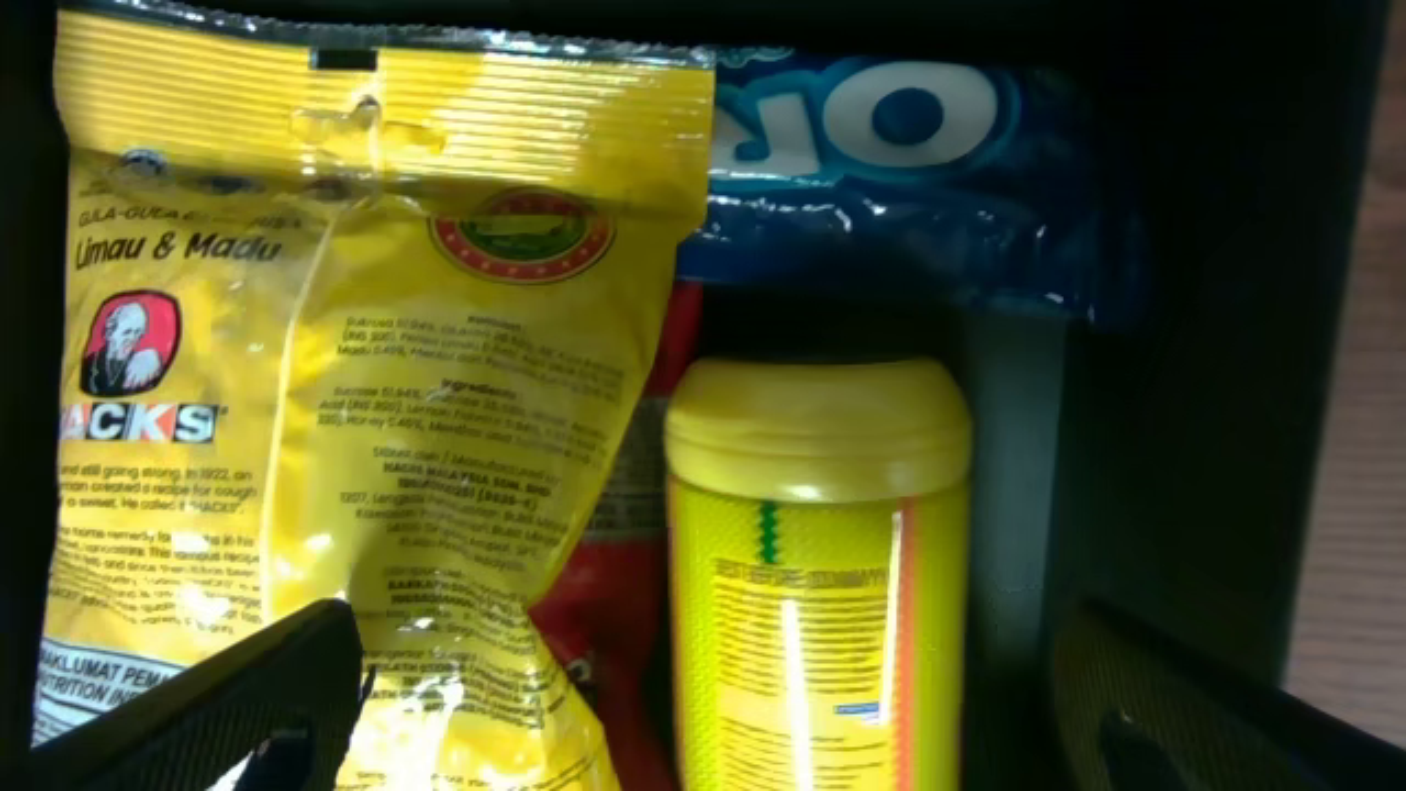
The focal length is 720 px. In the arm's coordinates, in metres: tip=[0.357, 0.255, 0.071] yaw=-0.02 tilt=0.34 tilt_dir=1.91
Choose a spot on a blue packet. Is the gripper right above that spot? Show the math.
Blue packet: pixel (910, 183)
Where the gripper would land: (712, 593)
Gap right in the image ≈ 0.032 m
Gap up in the image ≈ 0.067 m
Image right, in the arm's axes = (cos(yaw), sin(yaw)) = (cos(-0.02), sin(-0.02)) = (1.000, -0.020)
Image up, in the arm's axes = (-sin(yaw), cos(yaw)) = (0.020, 1.000)
Move = gap right × image right + gap up × image up = 0.032 × (1.000, -0.020) + 0.067 × (0.020, 1.000) = (0.033, 0.066) m
Goal = tip + move = (0.357, 0.255) + (0.033, 0.066) = (0.390, 0.321) m
Length of the move = √(0.033² + 0.066²) = 0.074 m
Lined up (within 0.02 m)? 0.074 ≥ 0.02, so no
